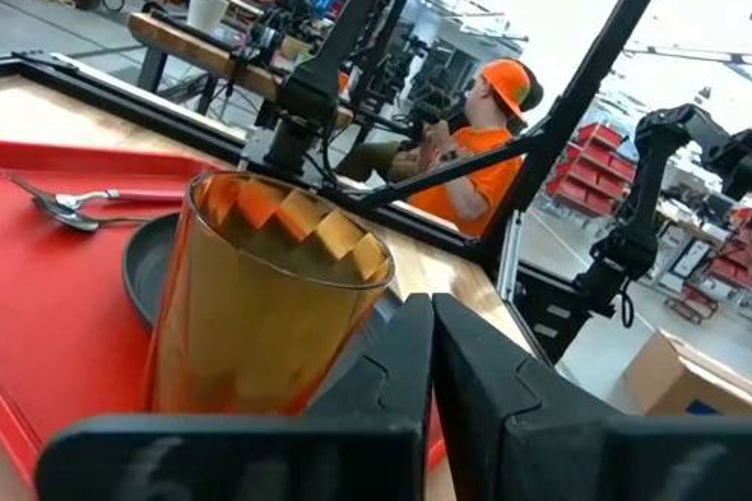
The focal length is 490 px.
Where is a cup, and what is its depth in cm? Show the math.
Pixel: (267, 311)
Endpoints: (167, 284), (360, 327)
Size in the image = √((360 − 167)² + (327 − 284)²) = 198 px
Real size ≈ 7.8 cm
Distance = focal length × real size / size in the image = 490 × 7.8 / 198 = 19.3 cm
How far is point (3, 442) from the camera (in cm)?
22.0
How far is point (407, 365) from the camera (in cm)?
7.1
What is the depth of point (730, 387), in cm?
254.4
